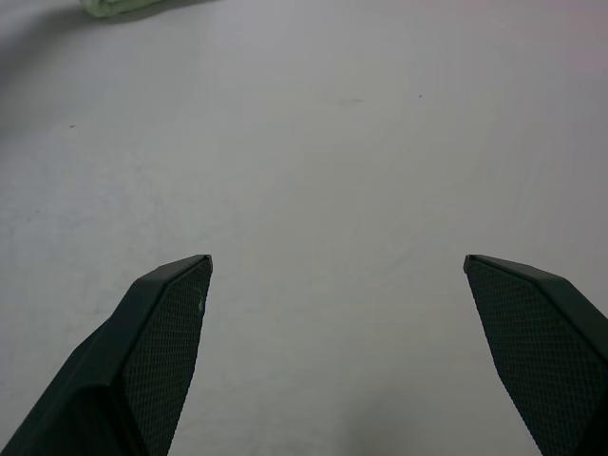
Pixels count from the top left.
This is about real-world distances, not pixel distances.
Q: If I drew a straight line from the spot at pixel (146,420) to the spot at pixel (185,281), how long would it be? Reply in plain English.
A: distance from the spot at pixel (146,420) to the spot at pixel (185,281) is roughly 29 mm
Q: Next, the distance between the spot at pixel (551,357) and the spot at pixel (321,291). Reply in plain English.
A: The distance from the spot at pixel (551,357) to the spot at pixel (321,291) is 114 mm.
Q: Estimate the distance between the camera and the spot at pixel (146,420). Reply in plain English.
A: The camera sees the spot at pixel (146,420) at a depth of 62 mm.
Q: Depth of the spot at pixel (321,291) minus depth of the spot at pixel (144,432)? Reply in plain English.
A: The spot at pixel (321,291) is farther from the camera than the spot at pixel (144,432) by 115 mm.
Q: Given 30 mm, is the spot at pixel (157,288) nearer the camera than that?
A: no
